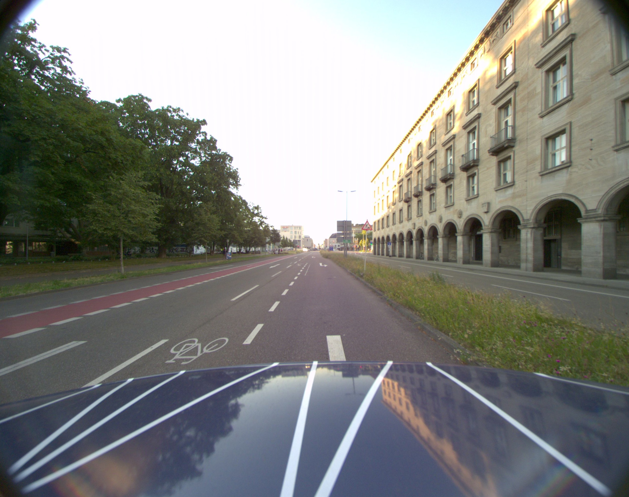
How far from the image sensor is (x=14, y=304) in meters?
7.68

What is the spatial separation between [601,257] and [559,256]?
6.05m

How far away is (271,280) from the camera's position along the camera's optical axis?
39.4ft

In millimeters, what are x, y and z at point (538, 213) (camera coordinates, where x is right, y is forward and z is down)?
(14862, 14763, -2473)

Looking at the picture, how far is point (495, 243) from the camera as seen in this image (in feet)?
61.1

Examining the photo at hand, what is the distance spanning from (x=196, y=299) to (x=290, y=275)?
6.76 m

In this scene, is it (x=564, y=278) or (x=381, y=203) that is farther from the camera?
(x=381, y=203)

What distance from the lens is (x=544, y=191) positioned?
14.2 metres

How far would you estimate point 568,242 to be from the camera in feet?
52.6

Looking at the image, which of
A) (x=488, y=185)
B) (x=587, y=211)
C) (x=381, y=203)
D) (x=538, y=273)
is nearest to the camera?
(x=587, y=211)

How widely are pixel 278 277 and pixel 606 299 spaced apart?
1387 centimetres

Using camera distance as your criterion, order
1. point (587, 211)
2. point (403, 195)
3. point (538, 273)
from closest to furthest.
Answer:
point (587, 211) < point (538, 273) < point (403, 195)

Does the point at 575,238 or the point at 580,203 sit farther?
the point at 575,238

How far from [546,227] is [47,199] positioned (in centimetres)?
3264

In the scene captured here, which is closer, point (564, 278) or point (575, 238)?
point (564, 278)

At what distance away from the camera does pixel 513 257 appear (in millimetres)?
20490

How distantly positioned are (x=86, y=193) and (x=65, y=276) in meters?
5.64

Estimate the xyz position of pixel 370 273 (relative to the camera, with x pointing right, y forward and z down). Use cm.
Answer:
(255, 1035, 107)

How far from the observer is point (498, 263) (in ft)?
61.3

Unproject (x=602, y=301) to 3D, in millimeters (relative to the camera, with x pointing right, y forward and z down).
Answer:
(9839, 7583, 1729)

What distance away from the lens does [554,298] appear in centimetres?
780

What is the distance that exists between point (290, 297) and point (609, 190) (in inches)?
655

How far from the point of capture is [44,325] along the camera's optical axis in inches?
206
